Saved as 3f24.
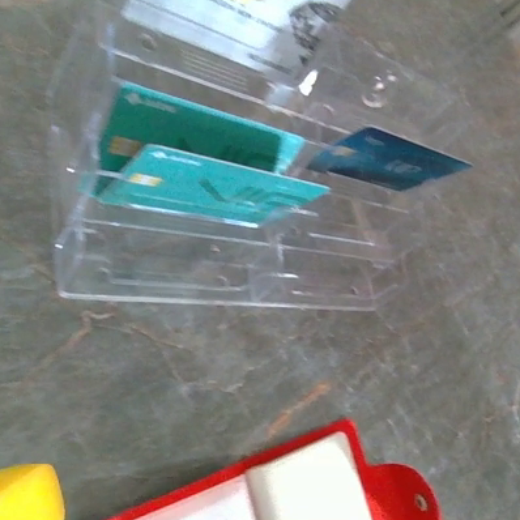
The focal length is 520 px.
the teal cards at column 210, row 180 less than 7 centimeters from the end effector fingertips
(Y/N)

N

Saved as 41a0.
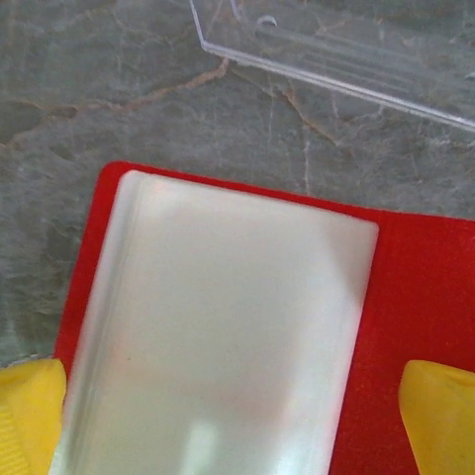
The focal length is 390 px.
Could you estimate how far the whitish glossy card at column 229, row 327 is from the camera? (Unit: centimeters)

9.8 centimeters

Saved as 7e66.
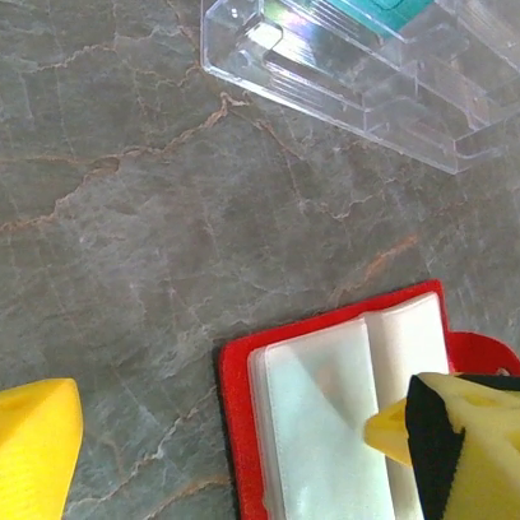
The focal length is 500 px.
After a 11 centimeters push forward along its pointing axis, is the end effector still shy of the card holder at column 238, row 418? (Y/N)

N

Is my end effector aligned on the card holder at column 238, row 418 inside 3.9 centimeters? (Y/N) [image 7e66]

N

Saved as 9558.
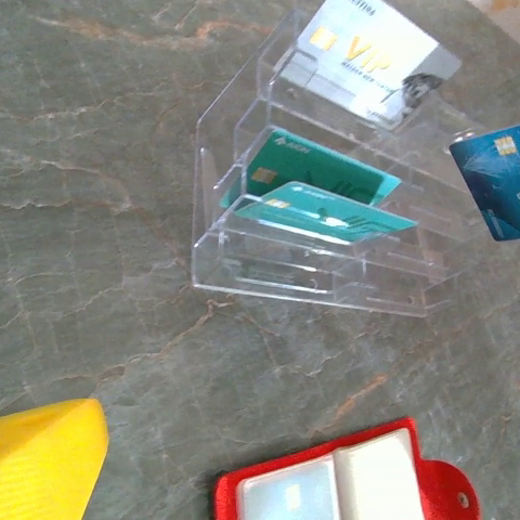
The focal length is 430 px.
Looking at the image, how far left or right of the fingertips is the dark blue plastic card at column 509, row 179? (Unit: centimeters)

10.8 centimeters to the right

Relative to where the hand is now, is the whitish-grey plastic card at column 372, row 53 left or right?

right

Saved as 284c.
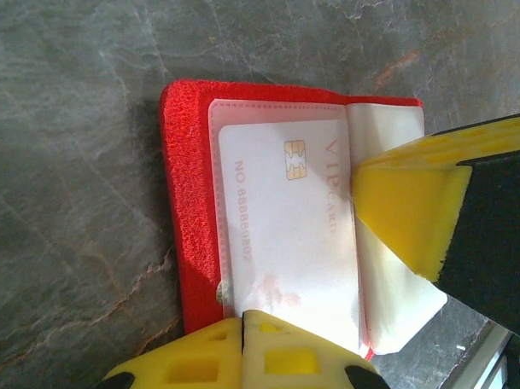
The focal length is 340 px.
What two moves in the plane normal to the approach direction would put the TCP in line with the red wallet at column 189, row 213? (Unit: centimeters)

1.4 centimeters to the left, then 3.5 centimeters up

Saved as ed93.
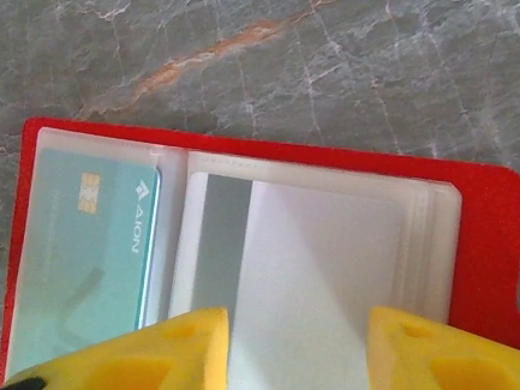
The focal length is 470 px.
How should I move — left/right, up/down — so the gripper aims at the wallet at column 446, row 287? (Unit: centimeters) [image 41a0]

5.4 centimeters to the right, then 1.8 centimeters up

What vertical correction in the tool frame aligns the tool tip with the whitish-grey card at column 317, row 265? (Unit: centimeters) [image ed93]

0.5 centimeters up

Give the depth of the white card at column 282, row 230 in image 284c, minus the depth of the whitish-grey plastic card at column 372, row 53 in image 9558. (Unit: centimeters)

-10.9 centimeters

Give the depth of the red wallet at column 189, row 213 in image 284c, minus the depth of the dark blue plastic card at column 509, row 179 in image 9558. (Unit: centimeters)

-15.3 centimeters

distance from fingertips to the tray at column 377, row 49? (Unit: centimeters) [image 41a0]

10.0 centimeters

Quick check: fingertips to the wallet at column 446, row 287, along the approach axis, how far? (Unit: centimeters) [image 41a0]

1.3 centimeters

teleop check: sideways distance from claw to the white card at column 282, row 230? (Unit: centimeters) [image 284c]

1.0 centimeters to the right

